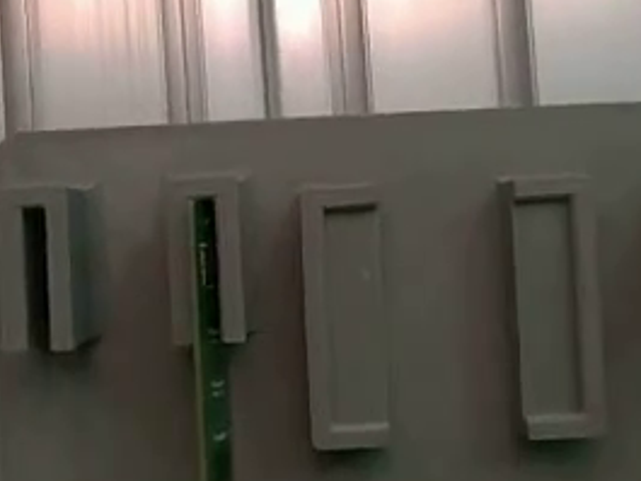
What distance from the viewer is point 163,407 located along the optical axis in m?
0.22

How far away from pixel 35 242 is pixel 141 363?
0.128 feet

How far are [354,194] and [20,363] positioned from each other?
0.286 ft

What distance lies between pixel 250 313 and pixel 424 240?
0.143 feet

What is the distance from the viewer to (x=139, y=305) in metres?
0.22

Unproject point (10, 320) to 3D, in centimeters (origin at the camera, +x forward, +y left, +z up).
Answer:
(20.0, 6.6, -1.7)

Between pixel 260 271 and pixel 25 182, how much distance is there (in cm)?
5.9

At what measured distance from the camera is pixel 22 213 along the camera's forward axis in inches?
7.84

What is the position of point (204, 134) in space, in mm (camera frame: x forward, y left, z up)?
(223, 27, 25)

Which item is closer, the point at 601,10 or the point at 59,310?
the point at 59,310

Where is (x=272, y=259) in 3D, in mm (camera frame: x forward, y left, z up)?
(221, 11, -4)

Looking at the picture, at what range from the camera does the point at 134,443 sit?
0.22 m

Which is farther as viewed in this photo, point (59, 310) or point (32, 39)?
point (32, 39)

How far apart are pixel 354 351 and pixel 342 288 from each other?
1.4cm

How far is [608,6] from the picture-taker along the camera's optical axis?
9.29 inches

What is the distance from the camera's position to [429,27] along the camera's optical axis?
23.3 cm

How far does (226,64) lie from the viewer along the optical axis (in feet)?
0.76

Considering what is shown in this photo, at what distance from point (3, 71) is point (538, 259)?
0.438 feet

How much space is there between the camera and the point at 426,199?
22.5cm

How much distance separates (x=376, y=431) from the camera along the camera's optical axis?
214 millimetres
